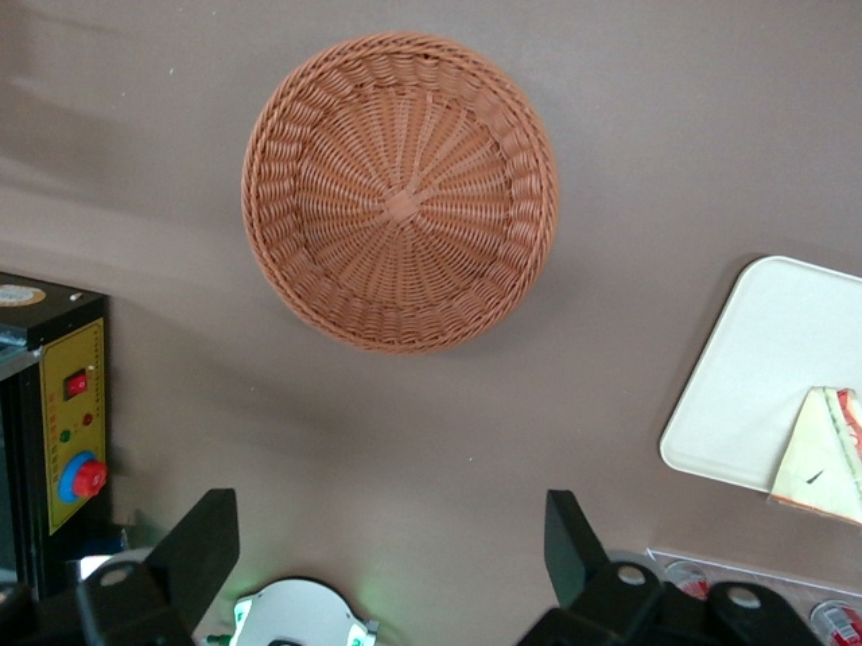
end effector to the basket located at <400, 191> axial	38.2 cm
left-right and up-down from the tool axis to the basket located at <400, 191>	1.9 cm left / 12.9 cm up
